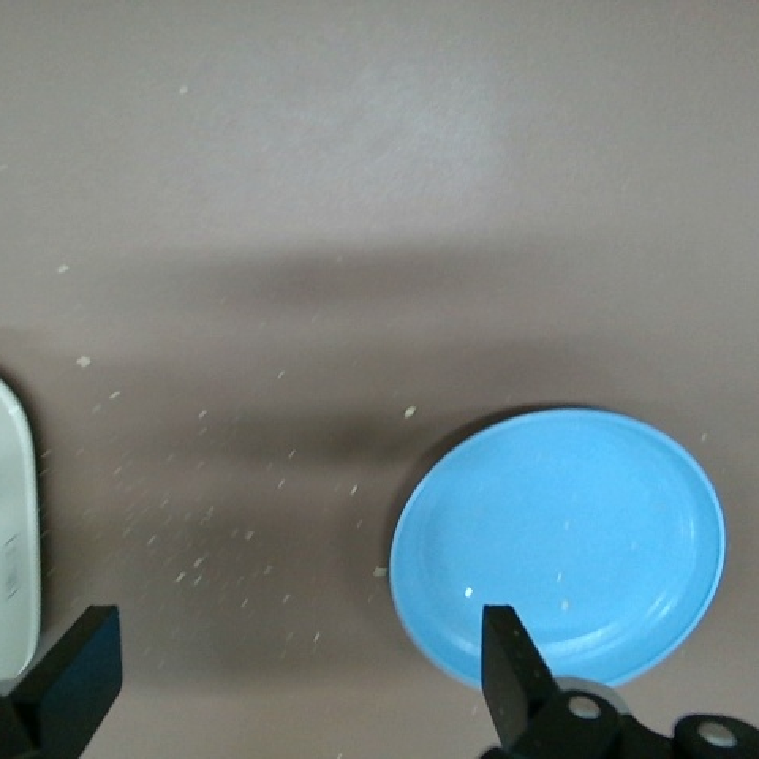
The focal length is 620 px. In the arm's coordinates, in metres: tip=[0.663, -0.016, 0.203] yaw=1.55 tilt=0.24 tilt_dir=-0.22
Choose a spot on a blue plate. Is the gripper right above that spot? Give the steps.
Blue plate: at (574, 517)
Spot straight below the gripper: (340, 380)
Gap right in the picture ≈ 0.143 m
Gap up in the picture ≈ -0.087 m
Picture right, in the arm's axes = (cos(yaw), sin(yaw)) = (cos(1.55), sin(1.55)) = (0.021, 1.000)
Picture up, in the arm's axes = (-sin(yaw), cos(yaw)) = (-1.000, 0.021)
Move = gap right * picture right + gap up * picture up = 0.143 * (0.021, 1.000) + (-0.087) * (-1.000, 0.021) = (0.090, 0.141) m
New position = tip + move = (0.663, -0.016) + (0.090, 0.141) = (0.753, 0.125) m
Length of the move = sqrt(0.090^2 + 0.141^2) = 0.167 m
Lined up (within 0.02 m)? 0.167 >= 0.02, so no
